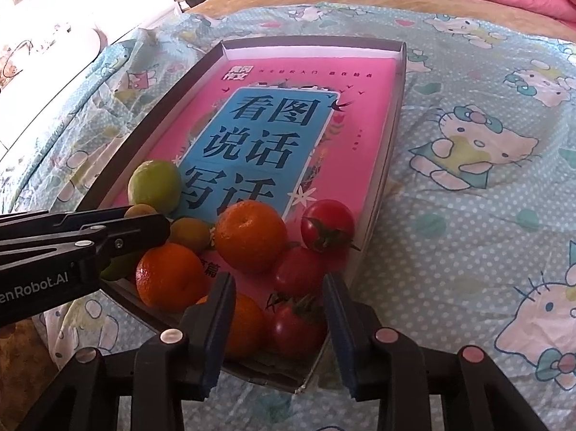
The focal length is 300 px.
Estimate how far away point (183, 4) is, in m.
1.280
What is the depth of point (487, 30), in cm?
30.0
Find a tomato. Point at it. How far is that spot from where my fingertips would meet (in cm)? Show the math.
Where the fingertips would meet: at (284, 285), depth: about 12.9 cm
Tomato: at (328, 220), depth: about 15.2 cm
Forward = object depth - fingertip depth = 15.2 - 12.9 = 2.3 cm
Right of the fingertips: about 2.3 cm
Down from the fingertips: about -2.8 cm
Straight-line distance = sqrt(forward^2 + right^2 + down^2) = sqrt(2.3^2 + 2.3^2 + (-2.8)^2) = 4.3 cm
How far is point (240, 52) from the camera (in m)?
0.327
